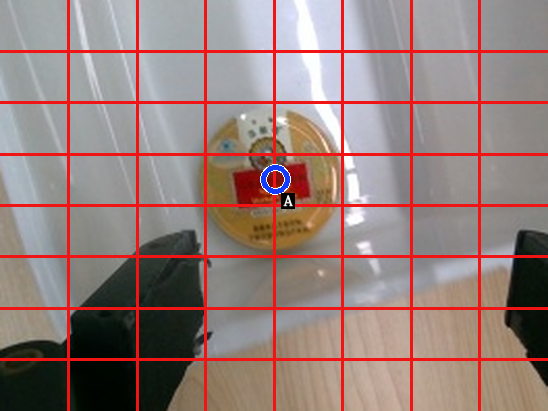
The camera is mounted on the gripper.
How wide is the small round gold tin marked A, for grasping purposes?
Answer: 2.8 inches
